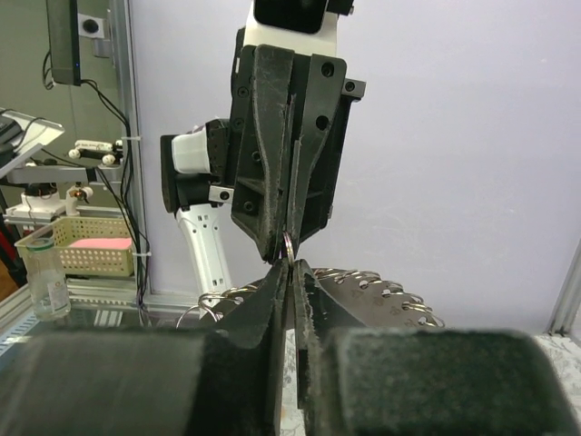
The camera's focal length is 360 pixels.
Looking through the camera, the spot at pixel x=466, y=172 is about 750 mm away.
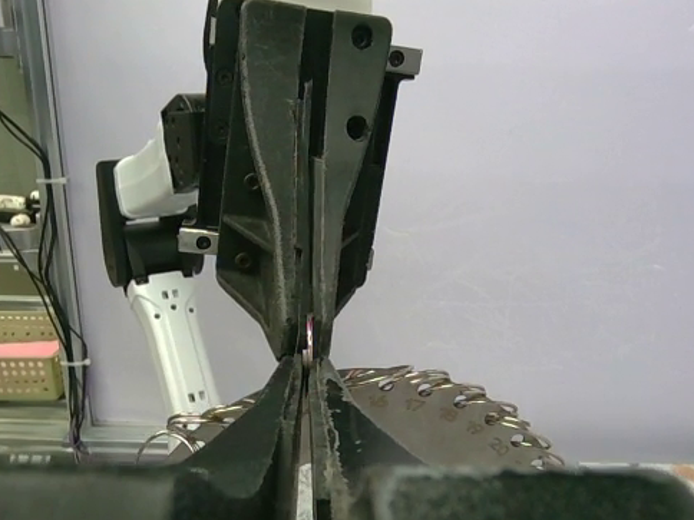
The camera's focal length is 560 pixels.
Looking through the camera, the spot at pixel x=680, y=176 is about 772 mm away.
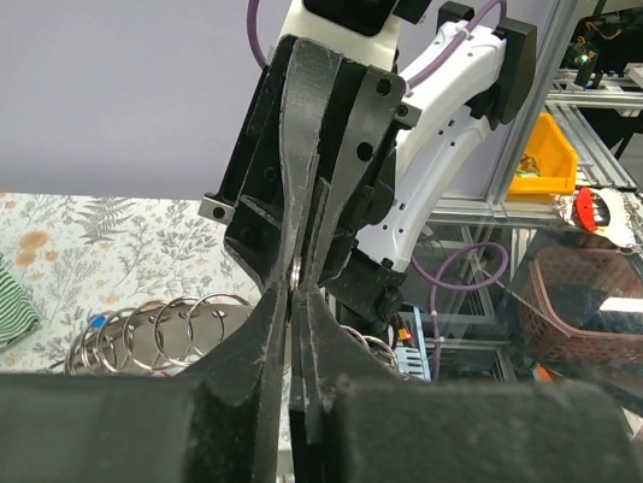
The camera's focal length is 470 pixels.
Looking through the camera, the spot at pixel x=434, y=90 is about 413 mm away.
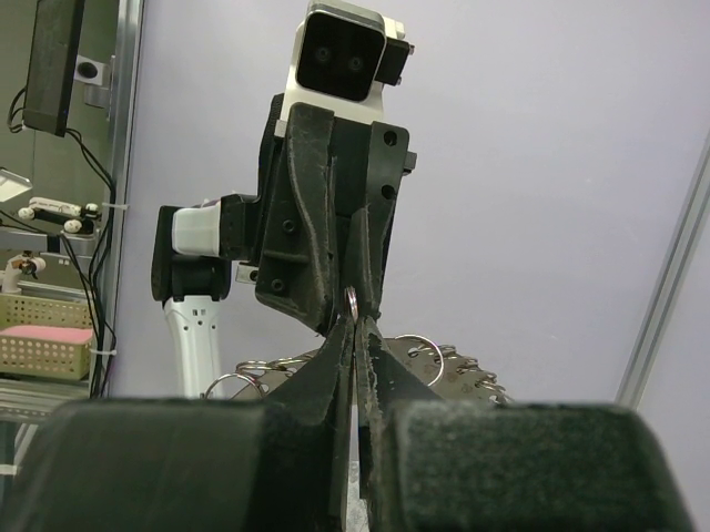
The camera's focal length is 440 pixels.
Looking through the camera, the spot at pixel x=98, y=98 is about 672 mm away.
